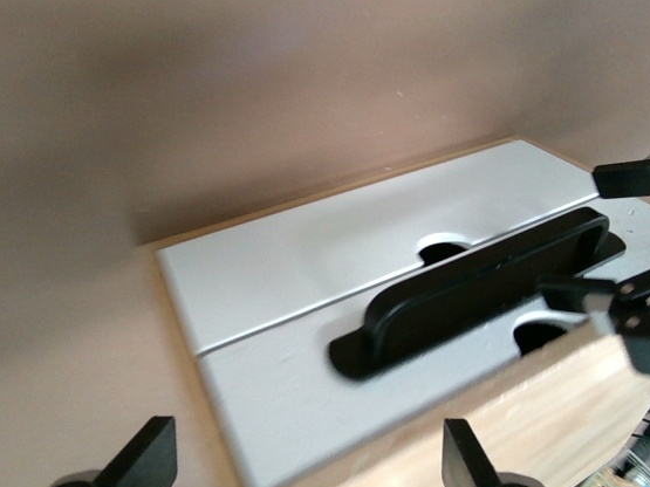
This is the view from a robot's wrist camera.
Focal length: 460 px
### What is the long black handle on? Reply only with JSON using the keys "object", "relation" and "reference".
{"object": "black handle", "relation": "on", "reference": "light grey panel"}

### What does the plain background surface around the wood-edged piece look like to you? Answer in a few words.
a plain brownish-tan surface

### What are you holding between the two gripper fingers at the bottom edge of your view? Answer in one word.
Nothing

### Tell me whether the handle seen at column 477, row 287 is closer to the camera than the point at column 601, row 157.
yes

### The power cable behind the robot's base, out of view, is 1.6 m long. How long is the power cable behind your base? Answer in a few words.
1.6 m

